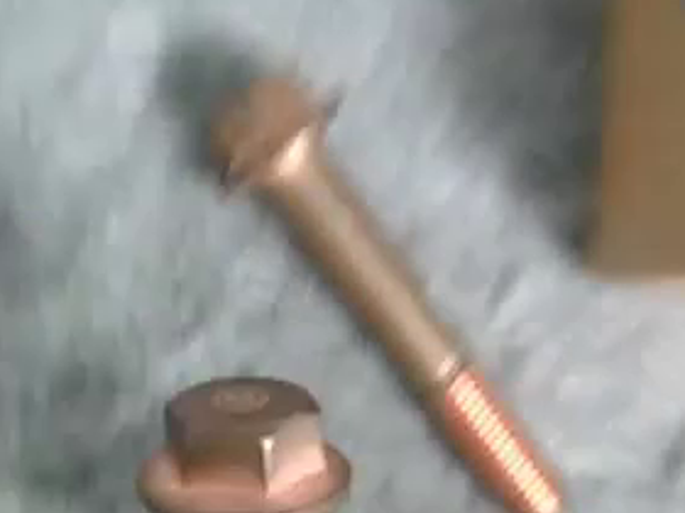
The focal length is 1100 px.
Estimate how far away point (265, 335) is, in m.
0.158
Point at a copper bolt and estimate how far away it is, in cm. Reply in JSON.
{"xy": [270, 133], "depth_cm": 14.6}
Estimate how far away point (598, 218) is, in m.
0.170
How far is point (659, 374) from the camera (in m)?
0.174
